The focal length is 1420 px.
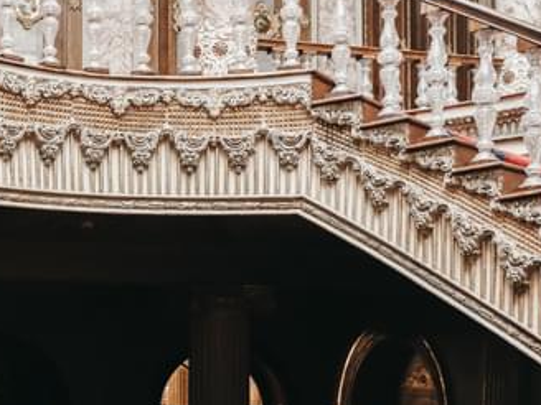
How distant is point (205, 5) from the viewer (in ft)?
32.7

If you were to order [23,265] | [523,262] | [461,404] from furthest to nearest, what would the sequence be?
[461,404]
[23,265]
[523,262]

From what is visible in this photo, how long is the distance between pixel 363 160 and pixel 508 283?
117cm

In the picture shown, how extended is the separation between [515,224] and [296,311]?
672cm

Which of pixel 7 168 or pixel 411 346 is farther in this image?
pixel 411 346

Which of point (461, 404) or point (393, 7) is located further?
point (461, 404)

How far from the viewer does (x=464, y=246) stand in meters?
6.97

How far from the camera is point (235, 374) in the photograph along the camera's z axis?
10.2m

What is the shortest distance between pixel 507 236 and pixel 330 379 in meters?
6.68

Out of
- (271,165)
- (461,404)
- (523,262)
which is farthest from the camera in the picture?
(461,404)

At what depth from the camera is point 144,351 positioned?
1278 centimetres

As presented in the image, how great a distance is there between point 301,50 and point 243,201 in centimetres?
275

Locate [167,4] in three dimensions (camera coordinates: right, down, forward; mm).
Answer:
(-1004, -1940, 13796)

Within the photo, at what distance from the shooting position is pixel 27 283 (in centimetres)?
1204

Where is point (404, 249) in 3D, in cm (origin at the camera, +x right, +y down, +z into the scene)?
(68, 24, 733)

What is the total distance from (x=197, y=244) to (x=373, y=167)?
9.03 feet

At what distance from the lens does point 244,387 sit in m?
10.3

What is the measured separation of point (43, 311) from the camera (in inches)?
491

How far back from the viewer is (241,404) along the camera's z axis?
10.2 metres

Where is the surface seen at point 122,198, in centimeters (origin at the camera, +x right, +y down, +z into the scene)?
(-82, -2, 790)

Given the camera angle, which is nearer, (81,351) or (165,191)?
(165,191)

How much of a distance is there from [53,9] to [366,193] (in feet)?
6.31

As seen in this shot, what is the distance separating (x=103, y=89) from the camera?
7853 mm
